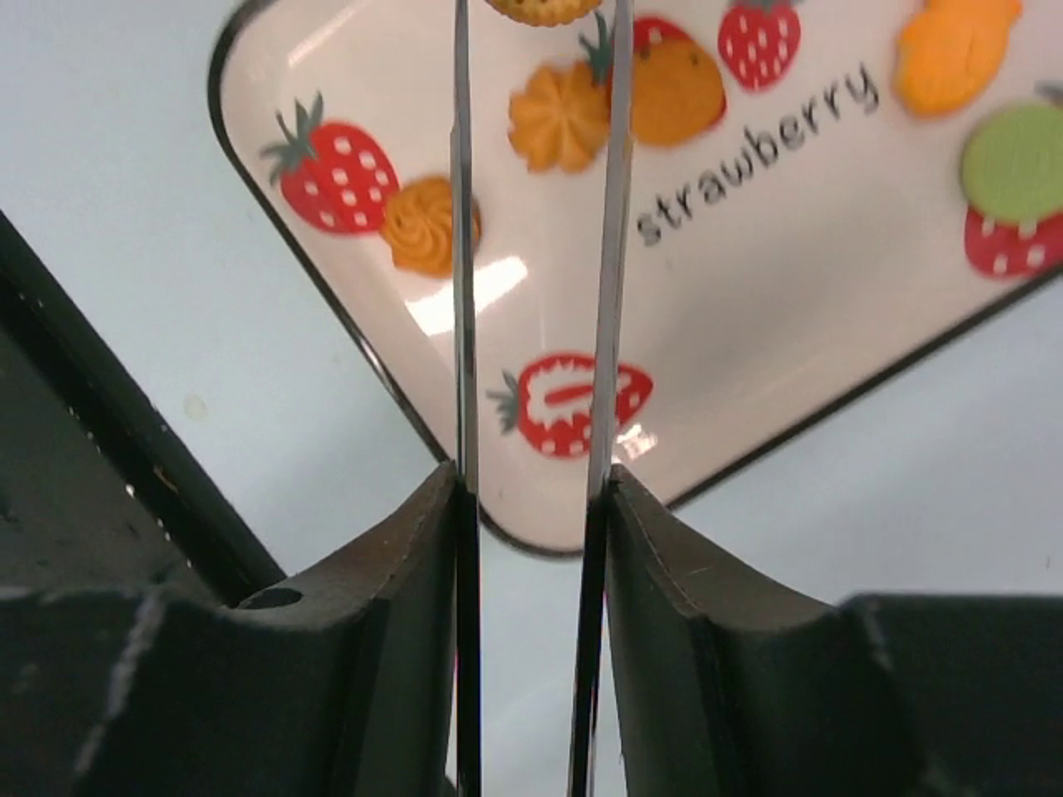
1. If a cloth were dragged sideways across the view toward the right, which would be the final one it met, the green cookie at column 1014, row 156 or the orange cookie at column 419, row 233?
the green cookie
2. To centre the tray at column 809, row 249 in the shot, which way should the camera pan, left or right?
right
